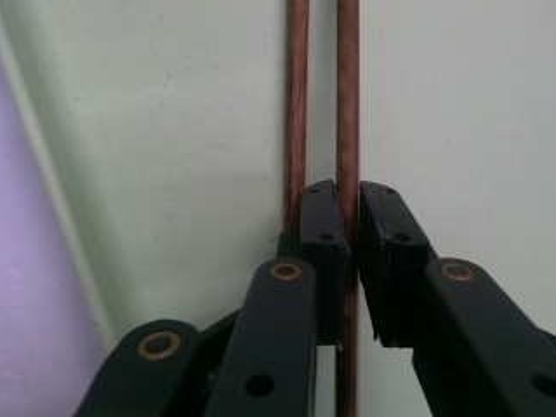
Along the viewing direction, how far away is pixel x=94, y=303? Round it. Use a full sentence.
From the lens, pixel x=94, y=303 is about 9cm away.
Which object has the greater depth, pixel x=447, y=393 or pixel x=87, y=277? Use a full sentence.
Of pixel x=447, y=393 and pixel x=87, y=277, the one with the larger depth is pixel x=87, y=277.
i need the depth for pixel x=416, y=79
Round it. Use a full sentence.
The photo places pixel x=416, y=79 at a depth of 12cm.
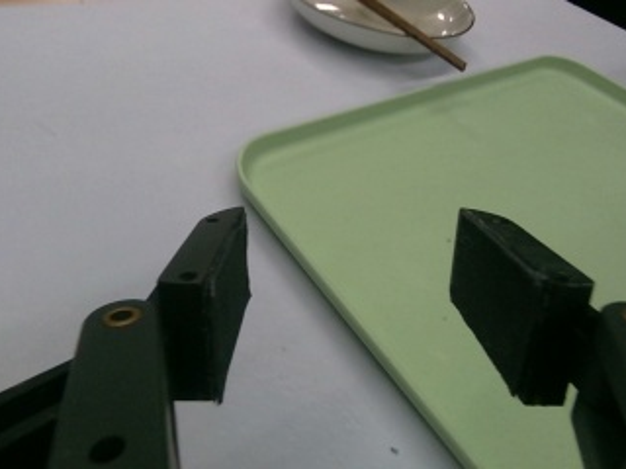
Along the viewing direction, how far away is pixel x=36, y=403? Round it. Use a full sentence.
From the lens, pixel x=36, y=403 is about 6cm away.
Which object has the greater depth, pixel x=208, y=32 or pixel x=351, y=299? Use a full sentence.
Of pixel x=208, y=32 and pixel x=351, y=299, the one with the larger depth is pixel x=208, y=32.
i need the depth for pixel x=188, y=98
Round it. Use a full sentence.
The photo places pixel x=188, y=98 at a depth of 29cm.
